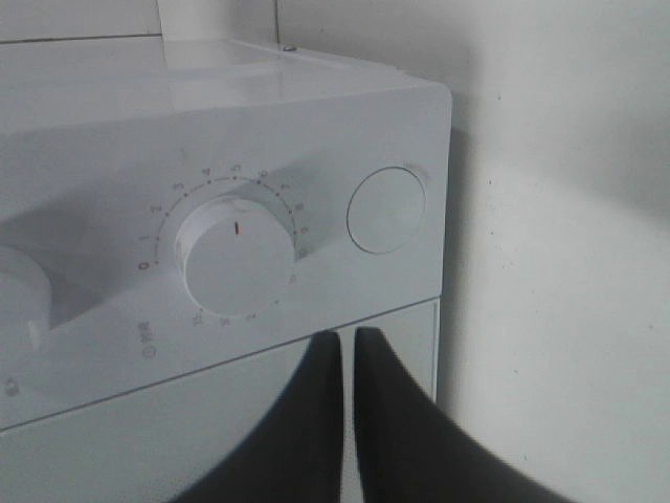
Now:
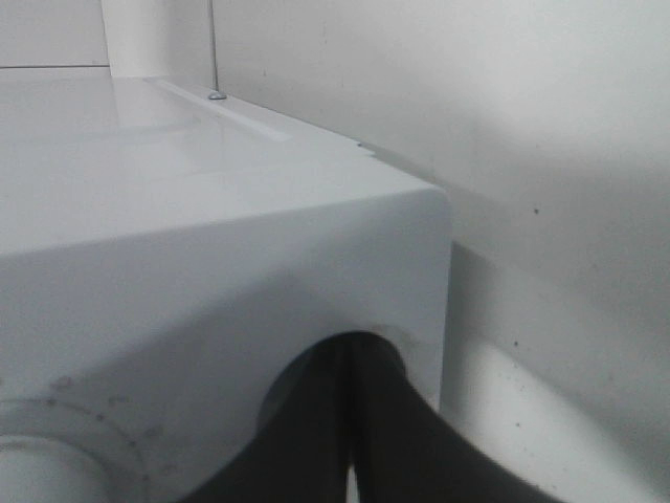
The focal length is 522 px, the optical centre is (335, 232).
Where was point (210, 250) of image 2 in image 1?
[325, 111]
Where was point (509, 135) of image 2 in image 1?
[486, 55]
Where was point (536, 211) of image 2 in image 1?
[500, 98]
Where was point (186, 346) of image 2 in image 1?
[313, 161]
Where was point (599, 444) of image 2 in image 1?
[531, 225]
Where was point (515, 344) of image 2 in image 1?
[489, 182]
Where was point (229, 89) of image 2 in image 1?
[289, 46]
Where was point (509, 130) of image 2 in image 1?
[486, 52]
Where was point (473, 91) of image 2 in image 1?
[467, 31]
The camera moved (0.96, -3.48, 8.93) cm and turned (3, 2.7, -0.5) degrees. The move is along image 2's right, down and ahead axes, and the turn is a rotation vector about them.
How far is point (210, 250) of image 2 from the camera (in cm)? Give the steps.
In image 1: (325, 111)
Lens distortion: small
Without the rotation = (325, 111) rotated by (-3, -2.7, 0.5) degrees = (302, 139)
Parallax in y = 139 − 250 = -111 px
Pixels from centre = 139 − 232 = -93 px
Depth = (focal length × move down − pixels from centre × move ahead) / parallax = (522 × (-3.48) − (-93) × 8.93) / (-111) = (-1816.56 − (-830.49)) / (-111) = -986.07 / (-111) = 8.9 cm
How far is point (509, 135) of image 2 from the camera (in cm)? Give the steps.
In image 1: (486, 55)
Lens distortion: small
Without the rotation = (486, 55) rotated by (-3, -2.7, 0.5) degrees = (459, 88)
Parallax in x = 459 − 509 = -50 px
Pixels from centre = 459 − 335 = 124 px
Depth = (focal length × move right − pixels from centre × move ahead) / parallax = (522 × 0.96 − 124 × 8.93) / (-50) = (501.12 − 1107.32) / (-50) = -606.2 / (-50) = 12.1 cm
